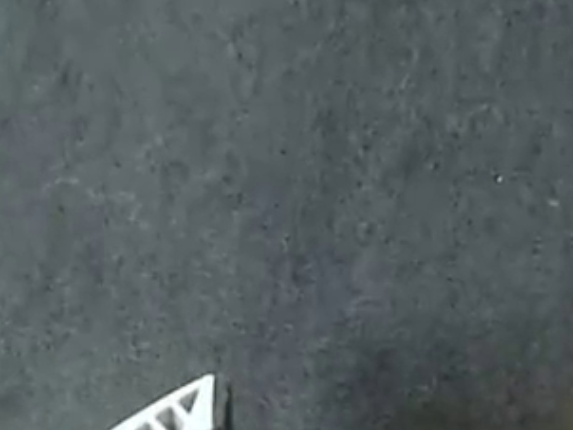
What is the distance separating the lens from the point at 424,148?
0.503 feet

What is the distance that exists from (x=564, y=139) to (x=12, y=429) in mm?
113

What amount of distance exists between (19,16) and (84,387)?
7.8 centimetres

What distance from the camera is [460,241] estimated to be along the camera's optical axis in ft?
0.49

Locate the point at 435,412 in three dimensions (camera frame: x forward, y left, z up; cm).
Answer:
(14.3, -2.5, -3.3)

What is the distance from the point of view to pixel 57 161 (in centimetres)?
17.1

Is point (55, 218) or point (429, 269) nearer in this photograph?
point (429, 269)

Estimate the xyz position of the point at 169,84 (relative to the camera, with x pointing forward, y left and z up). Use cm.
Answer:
(16.9, 2.3, 2.5)

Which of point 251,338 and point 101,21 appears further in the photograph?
point 101,21

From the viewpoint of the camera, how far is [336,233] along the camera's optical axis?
0.15 m

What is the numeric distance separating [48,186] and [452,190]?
7.9cm

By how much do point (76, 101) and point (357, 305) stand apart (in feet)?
0.23

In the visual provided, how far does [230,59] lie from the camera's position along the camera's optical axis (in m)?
0.17

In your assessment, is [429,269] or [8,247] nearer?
[429,269]

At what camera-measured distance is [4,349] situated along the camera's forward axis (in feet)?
0.54

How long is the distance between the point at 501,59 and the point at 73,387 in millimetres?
98

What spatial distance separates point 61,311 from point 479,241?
0.08 metres

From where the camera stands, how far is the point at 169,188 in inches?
6.46

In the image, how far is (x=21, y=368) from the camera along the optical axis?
0.16 m

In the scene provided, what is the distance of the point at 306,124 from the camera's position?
6.29 inches

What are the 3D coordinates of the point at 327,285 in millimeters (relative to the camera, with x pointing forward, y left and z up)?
(152, -7, -12)
